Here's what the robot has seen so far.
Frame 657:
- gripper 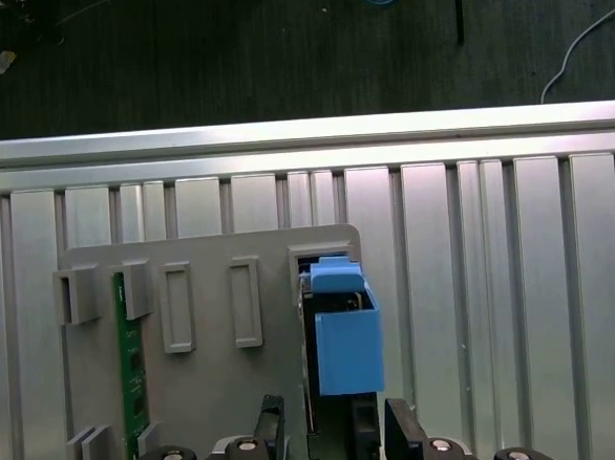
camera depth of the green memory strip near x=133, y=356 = 265 mm.
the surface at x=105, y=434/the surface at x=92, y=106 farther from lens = The surface at x=92, y=106.
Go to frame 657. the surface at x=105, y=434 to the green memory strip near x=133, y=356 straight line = 60 mm.
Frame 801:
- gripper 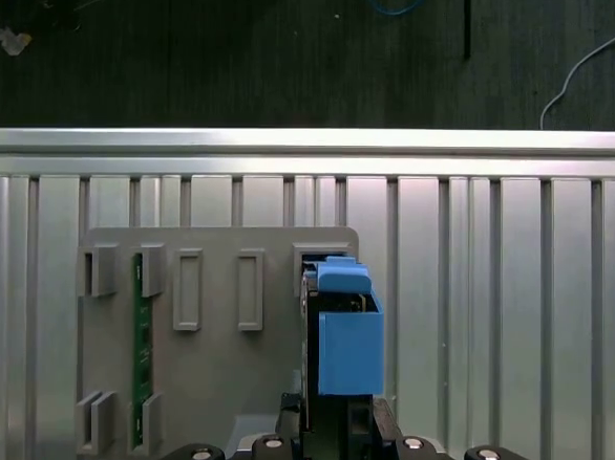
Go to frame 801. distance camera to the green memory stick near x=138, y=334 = 284 mm.
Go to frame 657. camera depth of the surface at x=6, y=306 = 287 mm.
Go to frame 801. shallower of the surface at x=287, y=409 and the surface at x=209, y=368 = The surface at x=287, y=409.
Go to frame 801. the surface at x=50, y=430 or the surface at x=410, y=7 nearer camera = The surface at x=50, y=430.
